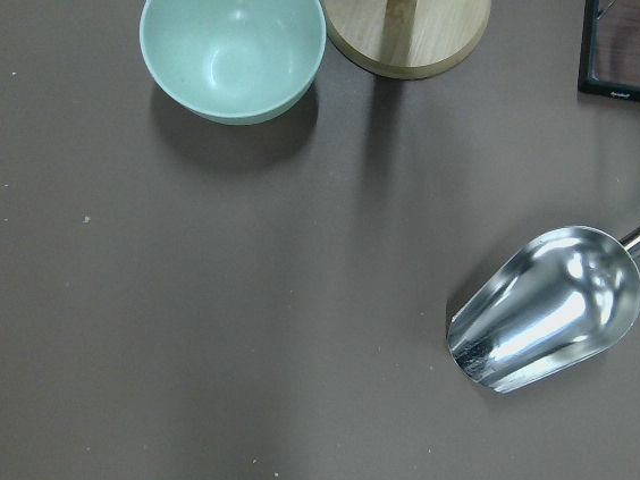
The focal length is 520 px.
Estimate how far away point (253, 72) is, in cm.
42.6
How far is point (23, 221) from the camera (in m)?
0.410
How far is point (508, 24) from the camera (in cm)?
45.9
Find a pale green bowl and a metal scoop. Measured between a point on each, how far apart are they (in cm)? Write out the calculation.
Pale green bowl: pixel (235, 61), depth: about 42.6 cm
Metal scoop: pixel (561, 301), depth: about 40.4 cm
Offset across the image: about 32.1 cm
Depth offset = 42.6 - 40.4 = 2.2 cm
Total distance = sqrt(offset across the image^2 + depth offset^2) = sqrt(32.1^2 + 2.2^2) = 32.2 cm
